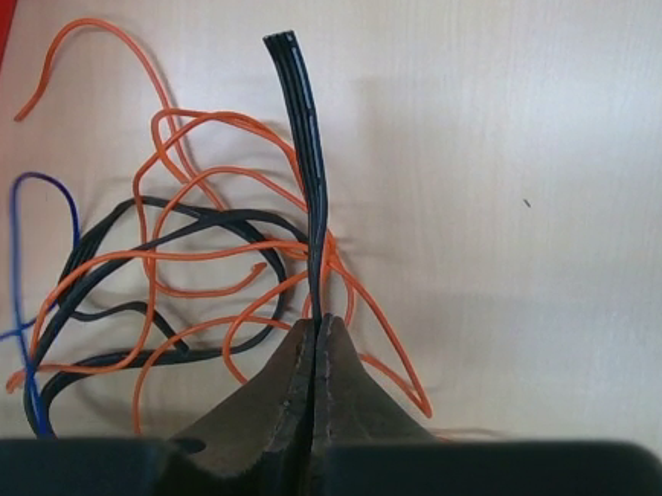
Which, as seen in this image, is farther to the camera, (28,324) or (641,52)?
(28,324)

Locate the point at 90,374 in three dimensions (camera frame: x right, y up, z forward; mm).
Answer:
(-88, -46, 220)

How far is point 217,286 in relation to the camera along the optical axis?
20.8 cm

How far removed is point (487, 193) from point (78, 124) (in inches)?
5.46

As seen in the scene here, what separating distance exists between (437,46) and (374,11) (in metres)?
0.022

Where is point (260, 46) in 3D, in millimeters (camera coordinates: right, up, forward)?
(-22, 64, 192)

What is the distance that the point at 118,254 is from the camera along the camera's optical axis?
0.661ft

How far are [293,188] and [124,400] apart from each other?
0.333 ft

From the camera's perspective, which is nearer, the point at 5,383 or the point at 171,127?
the point at 171,127

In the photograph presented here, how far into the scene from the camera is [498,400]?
7.78 inches

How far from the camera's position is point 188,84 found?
198 millimetres

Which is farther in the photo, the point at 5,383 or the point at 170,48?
the point at 5,383

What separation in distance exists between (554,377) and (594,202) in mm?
58

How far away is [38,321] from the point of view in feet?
0.703

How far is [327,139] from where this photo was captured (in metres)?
0.193

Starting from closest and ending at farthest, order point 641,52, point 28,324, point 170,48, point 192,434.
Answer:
point 192,434 → point 641,52 → point 170,48 → point 28,324

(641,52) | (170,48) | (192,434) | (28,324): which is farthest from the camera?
(28,324)

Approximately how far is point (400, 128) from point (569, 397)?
10.3 cm

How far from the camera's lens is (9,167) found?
21.4 centimetres

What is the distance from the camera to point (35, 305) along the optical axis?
221 millimetres

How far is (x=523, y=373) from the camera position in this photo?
0.639 feet

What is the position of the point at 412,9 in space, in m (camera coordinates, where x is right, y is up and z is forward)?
(0.025, 0.072, 0.182)

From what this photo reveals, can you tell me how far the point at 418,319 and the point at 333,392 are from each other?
107 mm
